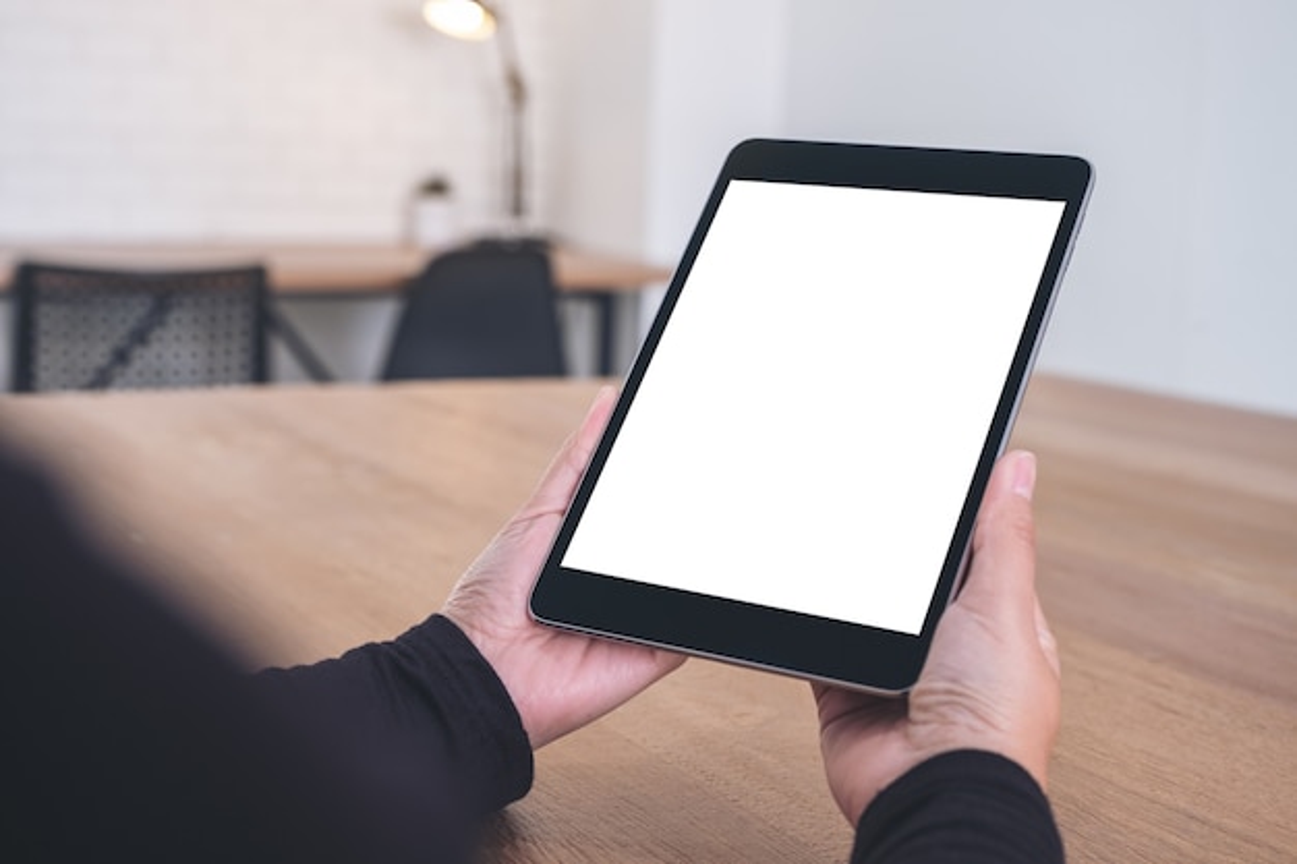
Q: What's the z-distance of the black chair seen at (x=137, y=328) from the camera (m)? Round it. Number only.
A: 4.8
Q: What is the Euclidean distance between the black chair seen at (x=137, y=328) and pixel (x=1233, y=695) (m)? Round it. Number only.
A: 3.5
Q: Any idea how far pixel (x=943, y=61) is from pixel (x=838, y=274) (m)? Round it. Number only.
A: 3.8
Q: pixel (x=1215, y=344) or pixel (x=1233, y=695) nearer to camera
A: pixel (x=1233, y=695)
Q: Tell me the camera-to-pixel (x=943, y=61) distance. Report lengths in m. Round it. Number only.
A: 5.1
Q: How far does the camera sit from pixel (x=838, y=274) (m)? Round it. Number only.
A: 1.4
